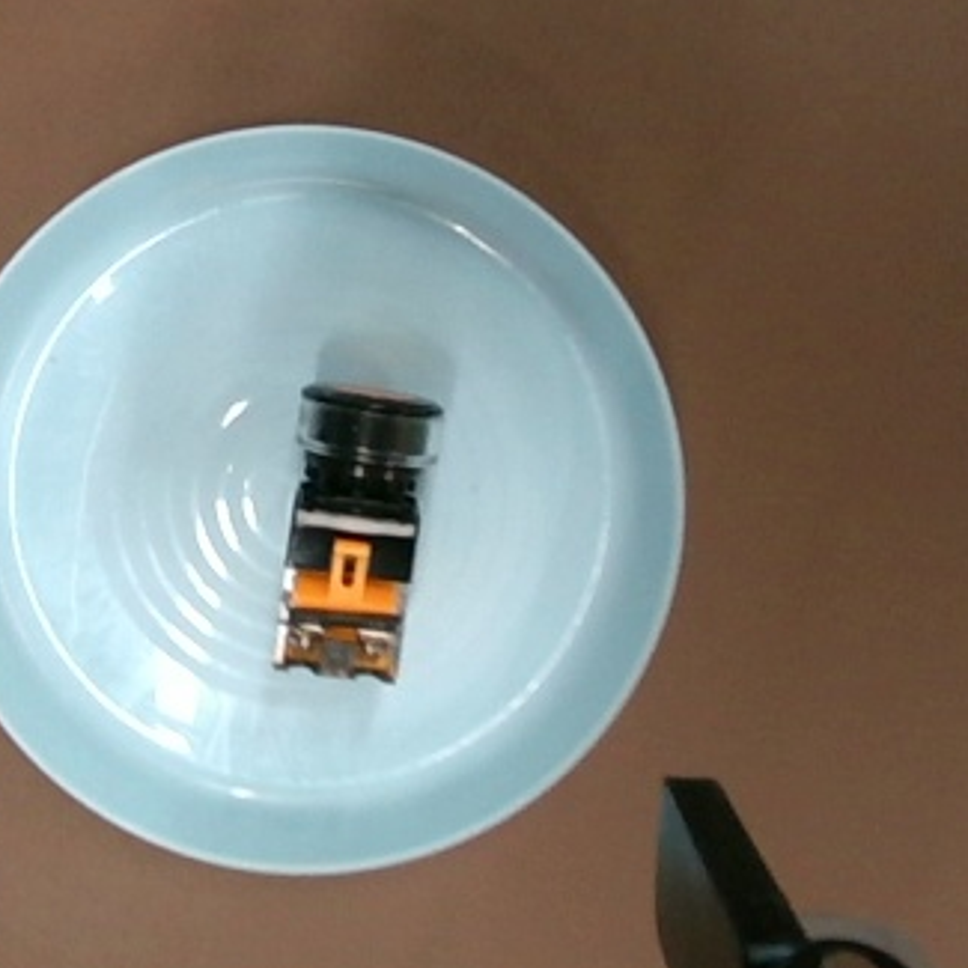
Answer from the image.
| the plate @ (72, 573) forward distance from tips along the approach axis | 13 centimetres |
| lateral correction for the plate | left |
